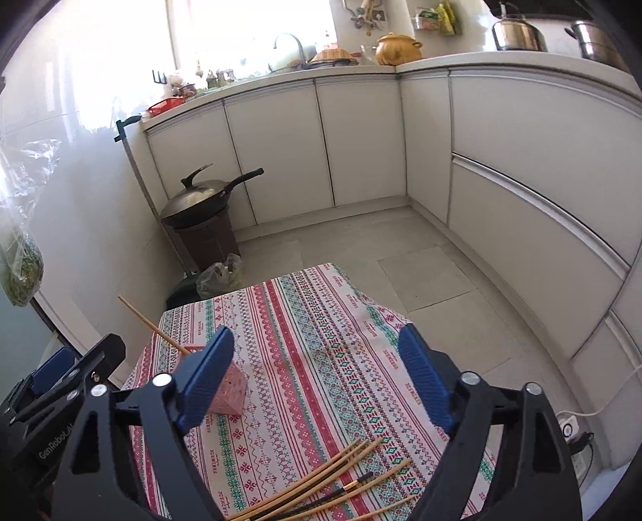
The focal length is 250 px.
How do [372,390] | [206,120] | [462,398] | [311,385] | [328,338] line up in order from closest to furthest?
1. [462,398]
2. [372,390]
3. [311,385]
4. [328,338]
5. [206,120]

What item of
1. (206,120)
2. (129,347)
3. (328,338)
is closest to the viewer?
(328,338)

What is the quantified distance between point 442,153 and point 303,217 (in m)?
0.749

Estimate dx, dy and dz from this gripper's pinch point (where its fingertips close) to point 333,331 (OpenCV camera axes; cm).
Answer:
(2.7, 7.9, 28.9)

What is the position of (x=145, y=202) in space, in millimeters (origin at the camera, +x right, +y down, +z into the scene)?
(-728, -266, 839)

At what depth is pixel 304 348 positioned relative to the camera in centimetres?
39.9

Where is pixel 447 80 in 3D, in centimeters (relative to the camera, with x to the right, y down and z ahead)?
(45.4, -64.3, 58.9)

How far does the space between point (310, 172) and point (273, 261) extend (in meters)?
0.454

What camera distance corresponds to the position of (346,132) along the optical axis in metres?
1.021

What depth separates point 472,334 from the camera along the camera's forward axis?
0.628 meters

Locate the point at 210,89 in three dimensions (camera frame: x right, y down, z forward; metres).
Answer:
(-0.695, -1.147, 1.200)

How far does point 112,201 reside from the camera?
619 mm

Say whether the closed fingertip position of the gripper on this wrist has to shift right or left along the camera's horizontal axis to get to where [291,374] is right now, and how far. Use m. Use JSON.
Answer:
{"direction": "left", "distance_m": 0.043}

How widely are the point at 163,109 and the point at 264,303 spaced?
1099mm

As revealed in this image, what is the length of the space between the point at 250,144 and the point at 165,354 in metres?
0.917

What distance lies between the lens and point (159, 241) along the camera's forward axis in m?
0.917

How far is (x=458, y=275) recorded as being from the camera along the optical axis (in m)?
0.840

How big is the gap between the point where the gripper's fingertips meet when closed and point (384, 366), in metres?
0.279

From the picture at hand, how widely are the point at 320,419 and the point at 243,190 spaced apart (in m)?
1.051

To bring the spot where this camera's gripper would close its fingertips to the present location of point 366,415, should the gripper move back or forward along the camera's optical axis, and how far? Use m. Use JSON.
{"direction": "forward", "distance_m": 0.167}

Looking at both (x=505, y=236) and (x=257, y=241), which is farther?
(x=257, y=241)

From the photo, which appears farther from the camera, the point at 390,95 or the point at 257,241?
the point at 257,241

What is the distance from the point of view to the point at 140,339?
2.154 ft

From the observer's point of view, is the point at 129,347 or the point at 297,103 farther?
the point at 297,103

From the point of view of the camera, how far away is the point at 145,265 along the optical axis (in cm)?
78.7

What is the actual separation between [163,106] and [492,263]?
1.558 m

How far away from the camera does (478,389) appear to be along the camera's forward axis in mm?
63
